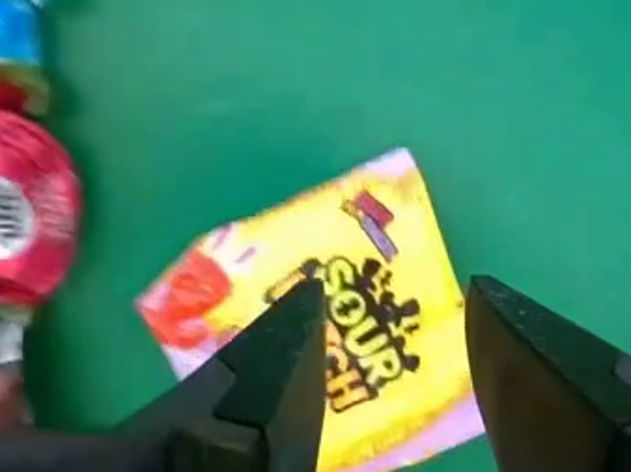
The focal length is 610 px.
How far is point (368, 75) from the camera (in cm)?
15.9
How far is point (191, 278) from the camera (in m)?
0.157
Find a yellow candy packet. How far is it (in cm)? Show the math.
Position in the image: (364, 299)
Edge pixels: (262, 213), (413, 466)
Size in the image = √((413 − 262)² + (466 − 213)²) = 295 px
Real size ≈ 7.9 cm
Depth = focal length × real size / size in the image = 610 × 7.9 / 295 = 16.3 cm
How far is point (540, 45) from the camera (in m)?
0.163
